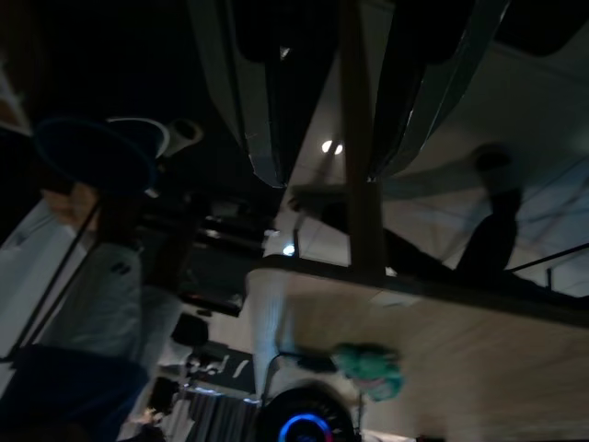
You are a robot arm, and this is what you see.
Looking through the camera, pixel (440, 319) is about 344 mm away.
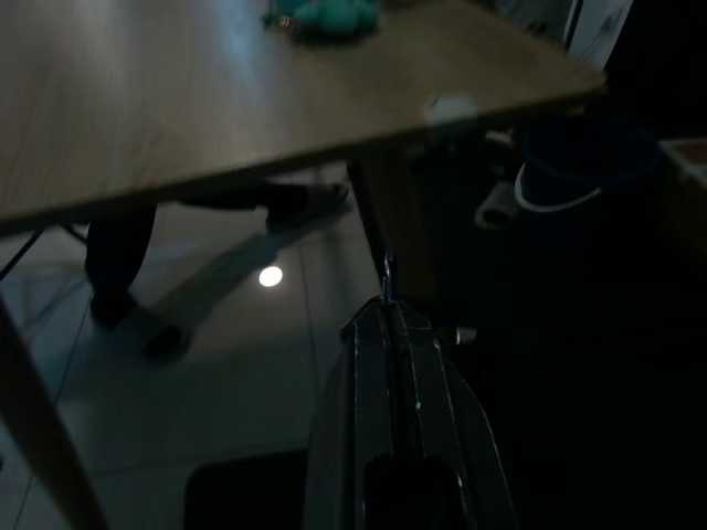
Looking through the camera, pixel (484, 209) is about 1270 mm away.
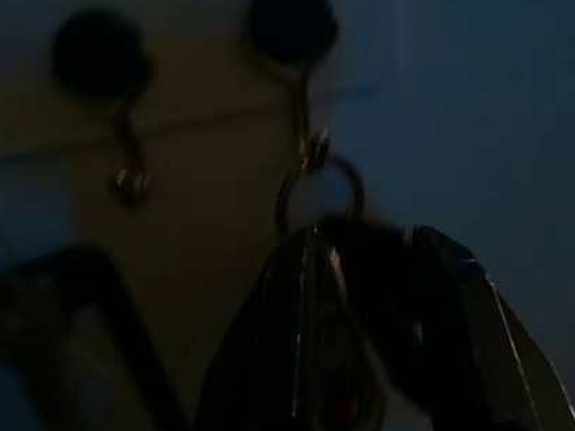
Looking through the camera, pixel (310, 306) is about 88 mm away.
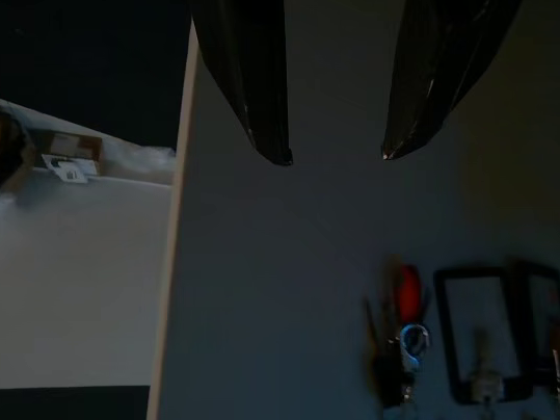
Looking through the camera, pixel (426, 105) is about 82 mm away.
